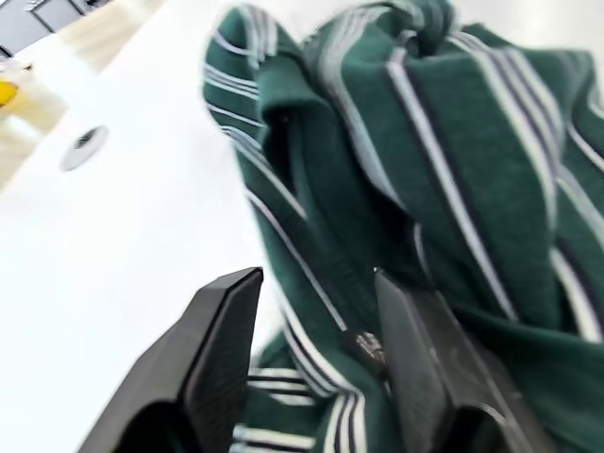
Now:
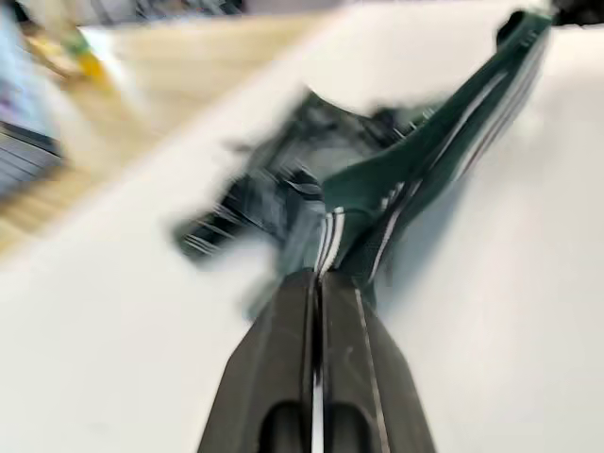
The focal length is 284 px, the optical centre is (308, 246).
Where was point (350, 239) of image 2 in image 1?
moved
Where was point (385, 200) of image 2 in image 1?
moved
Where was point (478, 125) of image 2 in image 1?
moved
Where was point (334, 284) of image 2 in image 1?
on the gripper
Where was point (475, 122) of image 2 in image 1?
moved
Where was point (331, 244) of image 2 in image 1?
moved
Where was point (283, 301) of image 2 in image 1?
on the gripper
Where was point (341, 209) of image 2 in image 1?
moved
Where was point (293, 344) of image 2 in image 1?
on the gripper
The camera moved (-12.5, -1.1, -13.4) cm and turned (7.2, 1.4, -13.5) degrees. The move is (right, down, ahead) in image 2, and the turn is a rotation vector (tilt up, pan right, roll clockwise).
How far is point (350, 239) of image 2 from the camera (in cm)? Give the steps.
Match in image 1: it moved, so can't triangulate
Depth ≈ 11.3 cm
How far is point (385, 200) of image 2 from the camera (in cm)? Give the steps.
Match in image 1: it moved, so can't triangulate
Depth ≈ 12.4 cm
